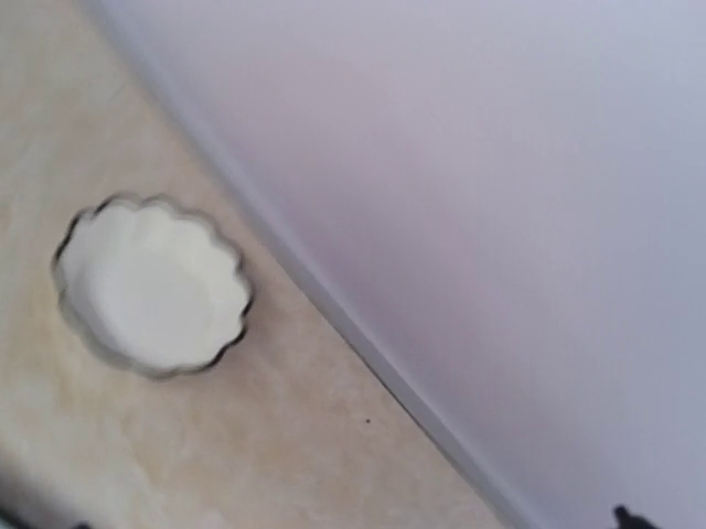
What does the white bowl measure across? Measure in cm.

13.8 centimeters

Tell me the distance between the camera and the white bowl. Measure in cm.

40.8 centimeters

